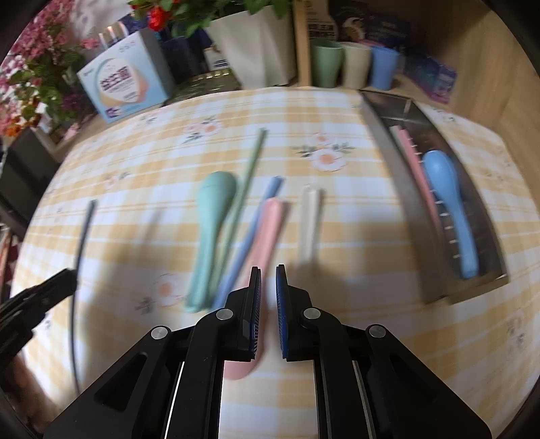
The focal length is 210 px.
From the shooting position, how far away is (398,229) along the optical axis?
163 mm

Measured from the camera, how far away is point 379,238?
0.162 meters

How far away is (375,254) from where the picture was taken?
156 millimetres

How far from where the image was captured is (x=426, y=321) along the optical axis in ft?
0.387

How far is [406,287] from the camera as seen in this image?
5.37 inches

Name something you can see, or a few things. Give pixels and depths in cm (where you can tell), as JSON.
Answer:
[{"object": "pink plastic spoon", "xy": [267, 230], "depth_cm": 17.6}, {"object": "blue plastic spoon", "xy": [449, 199]}, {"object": "cream spoon", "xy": [309, 220], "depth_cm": 18.0}, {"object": "pink chopstick", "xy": [415, 159], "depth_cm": 19.5}, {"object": "green chopstick", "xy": [246, 179], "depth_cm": 21.3}, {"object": "mint-green plastic spoon", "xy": [209, 220], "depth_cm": 18.2}]

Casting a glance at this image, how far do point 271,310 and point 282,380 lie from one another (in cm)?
5.5

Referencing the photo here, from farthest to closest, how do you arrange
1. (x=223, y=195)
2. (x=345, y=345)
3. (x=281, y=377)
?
(x=223, y=195), (x=281, y=377), (x=345, y=345)

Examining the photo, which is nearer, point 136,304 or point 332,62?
point 136,304

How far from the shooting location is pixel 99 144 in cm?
35.2

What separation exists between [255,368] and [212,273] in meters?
0.083

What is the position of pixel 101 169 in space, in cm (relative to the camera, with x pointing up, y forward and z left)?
(10.0, 28.4, 30.1)

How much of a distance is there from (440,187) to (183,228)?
27.4 cm

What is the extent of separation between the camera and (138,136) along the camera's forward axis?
0.314 metres

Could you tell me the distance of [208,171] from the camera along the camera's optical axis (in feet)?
0.749

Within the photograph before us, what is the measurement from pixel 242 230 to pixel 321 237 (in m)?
0.068

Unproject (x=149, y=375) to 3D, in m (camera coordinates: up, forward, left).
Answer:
(-0.045, 0.043, 0.035)

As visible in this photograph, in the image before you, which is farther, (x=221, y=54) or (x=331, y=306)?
(x=221, y=54)
